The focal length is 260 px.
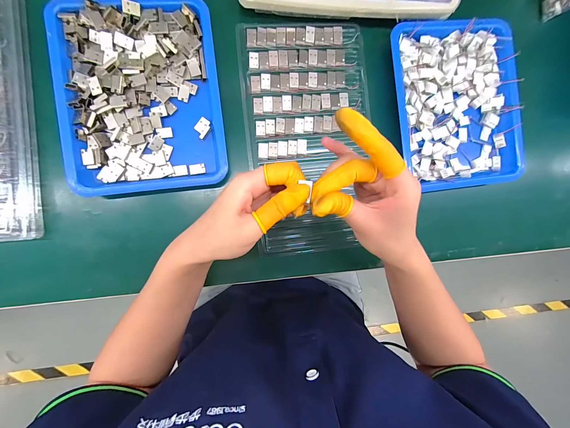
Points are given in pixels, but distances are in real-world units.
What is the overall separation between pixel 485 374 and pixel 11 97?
590 millimetres

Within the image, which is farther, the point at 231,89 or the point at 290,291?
the point at 290,291

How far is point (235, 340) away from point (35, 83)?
37.0cm

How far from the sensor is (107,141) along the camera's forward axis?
0.994ft

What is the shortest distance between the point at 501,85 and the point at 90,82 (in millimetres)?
520

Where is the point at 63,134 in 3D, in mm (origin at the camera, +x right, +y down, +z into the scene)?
(-239, -86, 283)

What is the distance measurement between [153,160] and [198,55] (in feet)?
0.444

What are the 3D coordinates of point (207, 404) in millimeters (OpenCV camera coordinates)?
(-56, 139, 191)

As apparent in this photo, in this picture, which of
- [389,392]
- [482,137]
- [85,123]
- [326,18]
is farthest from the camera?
[482,137]

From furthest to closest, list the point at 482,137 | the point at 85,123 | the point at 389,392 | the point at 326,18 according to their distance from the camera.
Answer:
the point at 482,137 → the point at 326,18 → the point at 85,123 → the point at 389,392

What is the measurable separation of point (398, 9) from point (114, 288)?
19.27 inches

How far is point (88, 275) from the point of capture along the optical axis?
31.1 cm

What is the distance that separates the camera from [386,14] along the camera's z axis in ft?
1.087

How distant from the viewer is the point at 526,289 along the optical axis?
1453mm

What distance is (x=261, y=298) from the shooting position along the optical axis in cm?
38.0

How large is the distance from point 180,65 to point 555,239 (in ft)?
1.922

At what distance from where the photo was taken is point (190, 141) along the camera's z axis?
1.056 ft

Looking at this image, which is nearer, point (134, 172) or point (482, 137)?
point (134, 172)

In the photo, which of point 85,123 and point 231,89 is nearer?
point 85,123

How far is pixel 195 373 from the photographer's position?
0.226m

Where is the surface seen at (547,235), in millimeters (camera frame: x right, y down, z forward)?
(401, 33, 399)

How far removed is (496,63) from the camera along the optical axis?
1.189ft

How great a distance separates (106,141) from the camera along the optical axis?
0.302 metres
